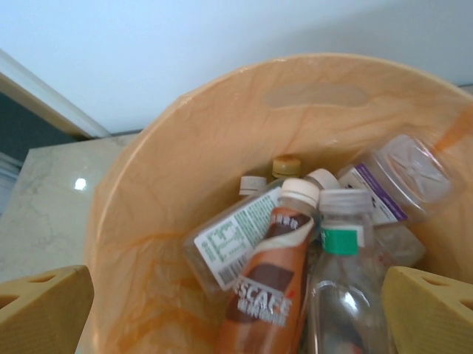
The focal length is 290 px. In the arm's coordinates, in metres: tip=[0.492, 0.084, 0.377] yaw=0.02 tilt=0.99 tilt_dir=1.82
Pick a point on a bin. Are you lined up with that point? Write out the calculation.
Bin: pixel (314, 107)
Spot straight below the gripper: (298, 306)
Offset right in the picture ≈ 0.031 m
Offset up in the picture ≈ 0.159 m
Picture right, in the arm's axes = (cos(yaw), sin(yaw)) = (cos(0.02), sin(0.02)) = (1.000, 0.020)
Picture up, in the arm's axes = (-sin(yaw), cos(yaw)) = (-0.020, 1.000)
Move = offset right × picture right + offset up × picture up = 0.031 × (1.000, 0.020) + 0.159 × (-0.020, 1.000) = (0.028, 0.160) m
Goal = tip + move = (0.492, 0.084) + (0.028, 0.160) = (0.520, 0.244) m
Length of the move = √(0.028² + 0.160²) = 0.162 m
Lined up (within 0.02 m)? 0.162 ≥ 0.02, so no
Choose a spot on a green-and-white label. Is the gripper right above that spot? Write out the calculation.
Green-and-white label: pixel (342, 240)
Spot straight below the gripper: (298, 306)
Offset right in the picture ≈ 0.036 m
Offset up in the picture ≈ 0.046 m
Picture right, in the arm's axes = (cos(yaw), sin(yaw)) = (cos(0.02), sin(0.02)) = (1.000, 0.020)
Picture up, in the arm's axes = (-sin(yaw), cos(yaw)) = (-0.020, 1.000)
Move = offset right × picture right + offset up × picture up = 0.036 × (1.000, 0.020) + 0.046 × (-0.020, 1.000) = (0.035, 0.047) m
Goal = tip + move = (0.492, 0.084) + (0.035, 0.047) = (0.527, 0.131) m
Length of the move = √(0.035² + 0.047²) = 0.059 m
Lined up (within 0.02 m)? 0.059 ≥ 0.02, so no
